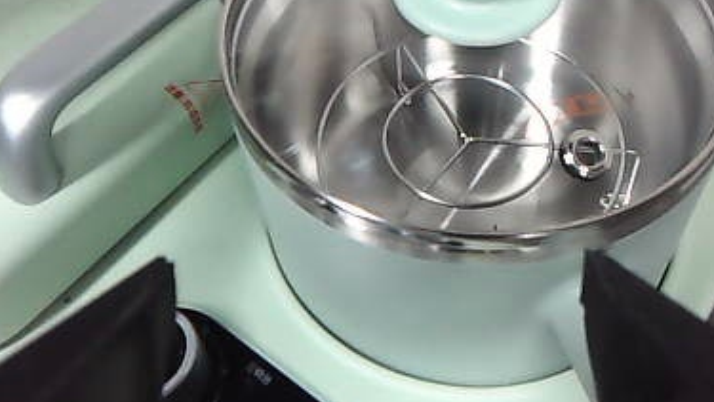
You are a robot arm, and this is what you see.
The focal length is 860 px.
The fingertips would come level with the chrome handle at <61, 69> after a forward move of 16.0 centimetres.
In the pointing direction, the distance still to close between the jaws and the lid at <408, 8> is 12.9 centimetres.
In tool coordinates, the vertical delta from the gripper's pointing axis to the lid at <408, 8> is 0.3 centimetres up.
